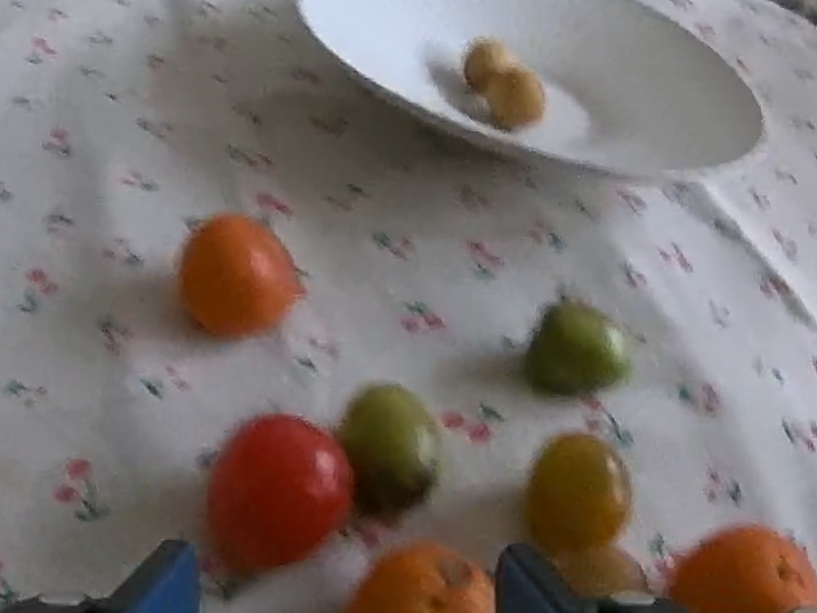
Question: With a gradient filter shading the lower part of the frame, which of the orange mandarin located at (237, 275) or the yellow-green fruit located at (577, 490) receives heavier shading?
Answer: the yellow-green fruit

Question: If the yellow-green fruit located at (577, 490) should be pushed toward the orange mandarin located at (237, 275), do the fingers go on its left or right side in the camera image?
Answer: right

Question: Which way should a wrist camera swing, right or left, to re-center its view from the yellow-green fruit located at (577, 490) to the orange mandarin located at (237, 275)?
Answer: left

Question: Would it be wrong to say the red tomato-like fruit located at (277, 492) is in the right half of the picture?
Answer: yes

Question: If the robot shifts sideways to the camera's right, does it go toward or away from the red tomato-like fruit located at (277, 492)?
Answer: away from

